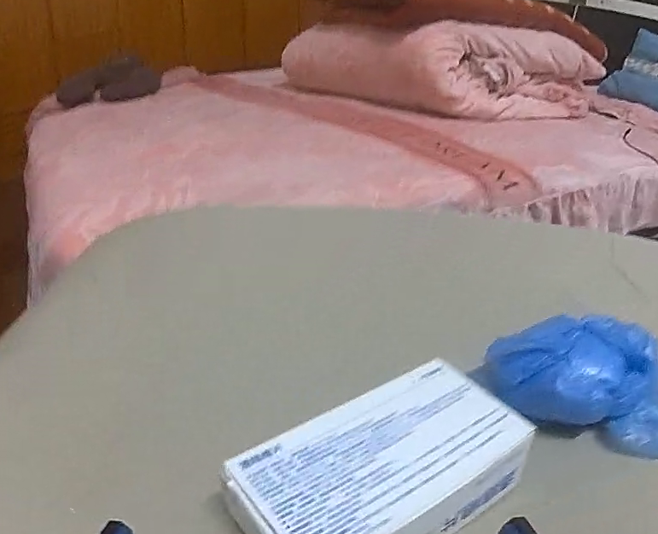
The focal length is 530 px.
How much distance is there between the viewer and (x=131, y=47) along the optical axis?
2710 mm

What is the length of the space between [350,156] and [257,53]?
8.708ft

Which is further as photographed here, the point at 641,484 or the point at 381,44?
the point at 381,44

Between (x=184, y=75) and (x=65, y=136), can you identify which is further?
(x=184, y=75)

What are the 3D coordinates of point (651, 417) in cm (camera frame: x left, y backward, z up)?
(-15.3, -20.5, -6.2)

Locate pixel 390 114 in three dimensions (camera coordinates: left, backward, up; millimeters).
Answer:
(-132, -1108, 337)

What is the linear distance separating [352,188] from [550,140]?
0.578 metres

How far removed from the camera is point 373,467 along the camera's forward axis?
0.527 ft

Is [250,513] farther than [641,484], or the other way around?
[641,484]

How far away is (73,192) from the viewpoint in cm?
68.9

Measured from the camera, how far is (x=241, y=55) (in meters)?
3.079

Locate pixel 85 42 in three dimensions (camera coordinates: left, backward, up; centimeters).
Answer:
(133.2, -256.2, 135.1)

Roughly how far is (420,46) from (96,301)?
3.052 ft

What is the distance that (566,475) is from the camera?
19.3 cm

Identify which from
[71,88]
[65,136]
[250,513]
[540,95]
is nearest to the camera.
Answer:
[250,513]

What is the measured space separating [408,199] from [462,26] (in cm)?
59.8

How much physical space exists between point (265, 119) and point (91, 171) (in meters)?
0.398

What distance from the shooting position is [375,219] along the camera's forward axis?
1.336 ft

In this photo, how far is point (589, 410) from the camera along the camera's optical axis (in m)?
0.200

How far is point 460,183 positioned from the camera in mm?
749

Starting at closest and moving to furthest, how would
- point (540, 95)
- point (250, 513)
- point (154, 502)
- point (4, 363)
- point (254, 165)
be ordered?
point (250, 513) < point (154, 502) < point (4, 363) < point (254, 165) < point (540, 95)

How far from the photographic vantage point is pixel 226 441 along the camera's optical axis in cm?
20.9

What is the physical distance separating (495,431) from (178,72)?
1.963 meters
